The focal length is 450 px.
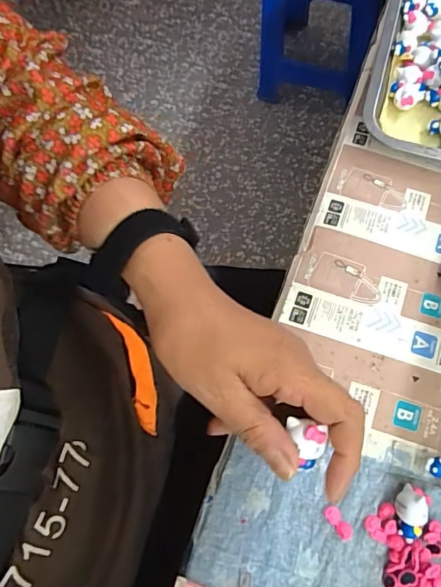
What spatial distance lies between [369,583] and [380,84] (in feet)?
1.442

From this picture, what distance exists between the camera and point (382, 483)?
0.315 meters

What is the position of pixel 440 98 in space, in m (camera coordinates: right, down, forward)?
(0.228, -0.196, 0.417)

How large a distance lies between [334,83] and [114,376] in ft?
3.604

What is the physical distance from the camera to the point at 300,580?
0.305m

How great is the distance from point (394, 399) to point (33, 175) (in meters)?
0.296

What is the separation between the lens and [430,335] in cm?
34.8

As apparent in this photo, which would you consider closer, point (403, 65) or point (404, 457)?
point (404, 457)

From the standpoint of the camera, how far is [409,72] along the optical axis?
0.425 metres

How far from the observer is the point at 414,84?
16.48 inches

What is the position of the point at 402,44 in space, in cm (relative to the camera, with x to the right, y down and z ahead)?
(19.4, -25.6, 43.5)

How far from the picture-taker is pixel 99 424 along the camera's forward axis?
1.199 feet

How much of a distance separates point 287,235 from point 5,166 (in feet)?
3.141

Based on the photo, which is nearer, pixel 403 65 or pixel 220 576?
pixel 220 576

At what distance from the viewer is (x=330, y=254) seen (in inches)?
15.20

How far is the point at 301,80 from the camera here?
126.4 centimetres

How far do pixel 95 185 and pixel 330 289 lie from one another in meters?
0.193

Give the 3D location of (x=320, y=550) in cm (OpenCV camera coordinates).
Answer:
(7.6, 18.0, 30.8)

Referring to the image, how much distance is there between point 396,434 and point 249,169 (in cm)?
111.9

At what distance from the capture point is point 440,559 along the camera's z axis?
0.286 metres
